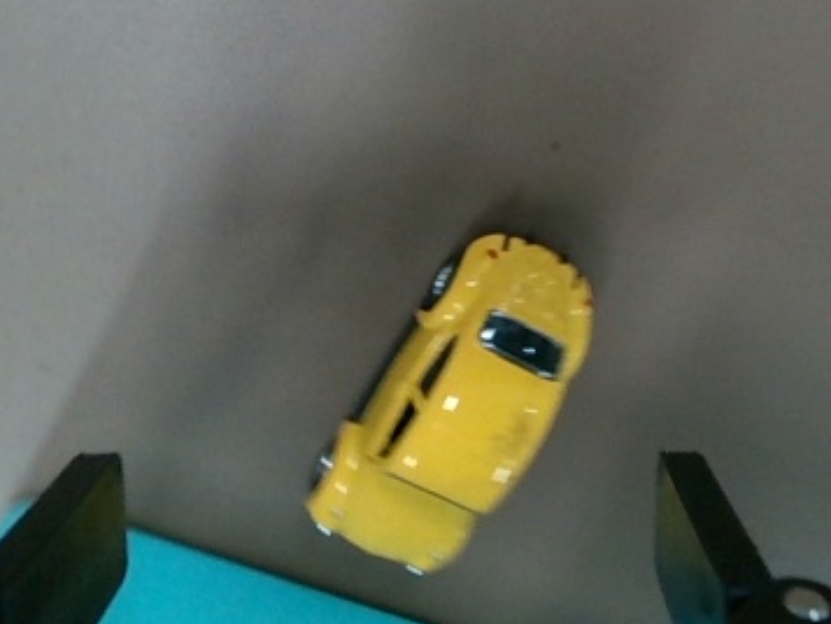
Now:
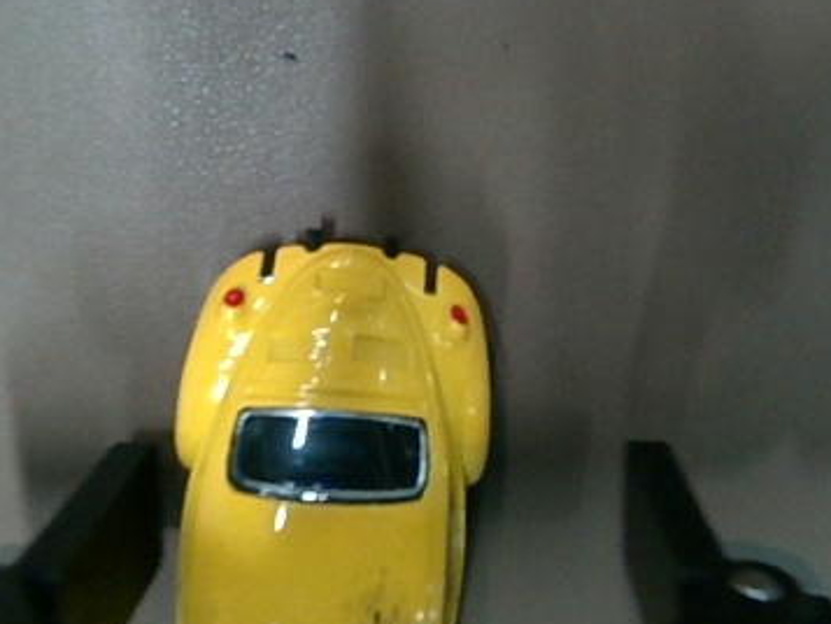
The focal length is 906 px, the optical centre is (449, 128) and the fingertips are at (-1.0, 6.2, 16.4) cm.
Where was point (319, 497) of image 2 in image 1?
[514, 361]
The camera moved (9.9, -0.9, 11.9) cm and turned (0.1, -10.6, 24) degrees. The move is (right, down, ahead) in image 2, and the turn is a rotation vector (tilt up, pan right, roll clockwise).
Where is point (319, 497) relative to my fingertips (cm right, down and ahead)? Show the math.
Match in image 1: (514, 361)
Lens distortion: small
Without the rotation = (514, 361) rotated by (-0.1, 10.6, -24) degrees = (777, 288)
Parallax in x = 777 - 319 = 458 px
Pixels from centre = 777 - 449 = 328 px
Depth = (focal length * move right - pixels from centre * move ahead) / parallax = (906 * 9.9 - 328 * 11.9) / 458 = (8969.4 - 3903.2) / 458 = 5066.2 / 458 = 11.1 cm
Right of the camera = (x - centre x) * depth / focal length = (319 - 449) * 11.1 / 906 = -1.6 cm
Down from the camera = (y - centre y) * depth / focal length = (497 - 128) * 11.1 / 906 = 4.5 cm
From the fingertips = (right, down, depth) - fingertips = (-1.6, 4.5, 11.1) - (-1.0, 6.2, 16.4) = (-0.6, -1.7, -5.3) cm
Would the fingertips close on that exact spot? no
